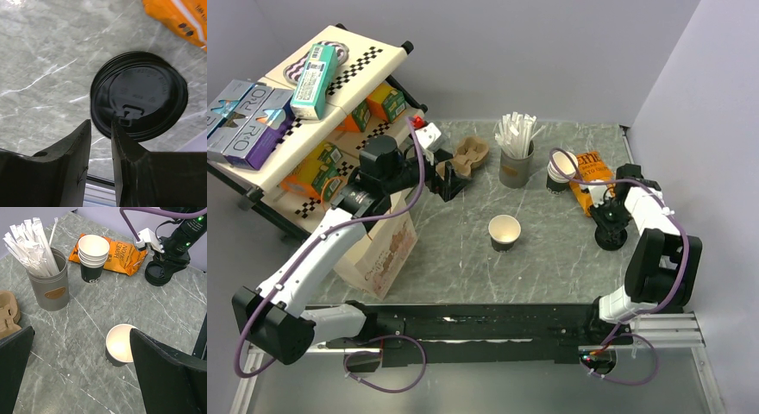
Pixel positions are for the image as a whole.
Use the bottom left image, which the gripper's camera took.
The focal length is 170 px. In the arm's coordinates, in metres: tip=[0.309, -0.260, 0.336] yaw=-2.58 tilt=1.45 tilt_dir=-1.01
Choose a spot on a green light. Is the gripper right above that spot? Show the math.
Green light: pixel (199, 218)
Spot straight below the gripper: (80, 387)
Gap right in the image ~ 0.240 m
Gap up in the image ~ 0.295 m
Image right, in the arm's axes = (cos(yaw), sin(yaw)) = (cos(-2.58), sin(-2.58)) = (-0.846, -0.533)
Image up, in the arm's axes = (-sin(yaw), cos(yaw)) = (0.533, -0.846)
Move = gap right * image right + gap up * image up = 0.240 * (-0.846, -0.533) + 0.295 * (0.533, -0.846) = (-0.046, -0.377) m
Goal = tip + move = (0.309, -0.260) + (-0.046, -0.377) = (0.263, -0.637) m
Distance to move = sqrt((-0.046)**2 + (-0.377)**2) = 0.380 m
Lined up (within 0.02 m)? 0.380 >= 0.02, so no
